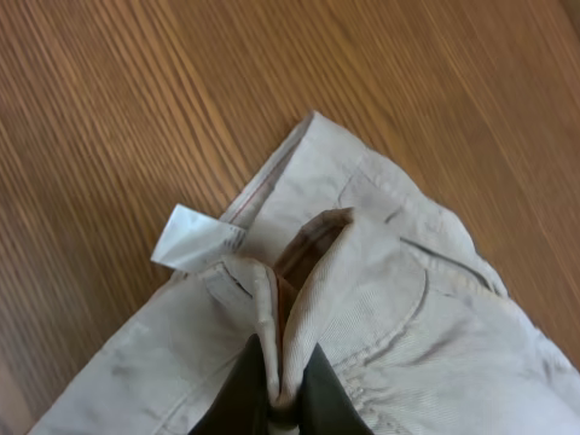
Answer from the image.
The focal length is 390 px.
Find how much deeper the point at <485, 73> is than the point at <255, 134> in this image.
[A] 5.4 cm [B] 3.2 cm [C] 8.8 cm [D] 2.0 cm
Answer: [C] 8.8 cm
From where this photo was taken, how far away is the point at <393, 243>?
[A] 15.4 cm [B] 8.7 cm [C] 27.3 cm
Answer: [C] 27.3 cm
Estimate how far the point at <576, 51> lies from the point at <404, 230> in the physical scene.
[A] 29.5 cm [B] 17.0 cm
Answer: [A] 29.5 cm
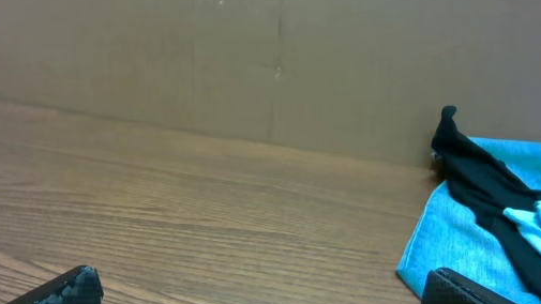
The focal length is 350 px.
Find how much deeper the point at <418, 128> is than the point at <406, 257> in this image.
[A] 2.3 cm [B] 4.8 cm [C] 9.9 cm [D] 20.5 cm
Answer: [D] 20.5 cm
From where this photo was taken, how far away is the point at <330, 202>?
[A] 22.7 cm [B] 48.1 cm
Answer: [B] 48.1 cm
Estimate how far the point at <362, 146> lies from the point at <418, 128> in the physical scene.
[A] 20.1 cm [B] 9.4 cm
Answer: [B] 9.4 cm
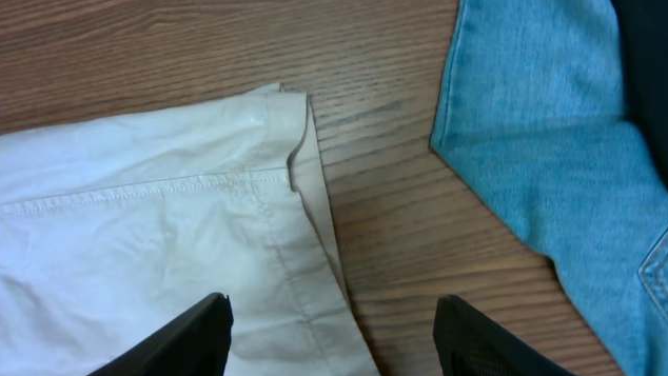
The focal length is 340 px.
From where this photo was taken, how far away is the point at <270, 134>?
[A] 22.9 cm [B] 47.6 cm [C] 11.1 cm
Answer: [A] 22.9 cm
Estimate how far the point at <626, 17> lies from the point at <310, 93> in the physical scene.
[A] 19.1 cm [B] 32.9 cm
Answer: [A] 19.1 cm
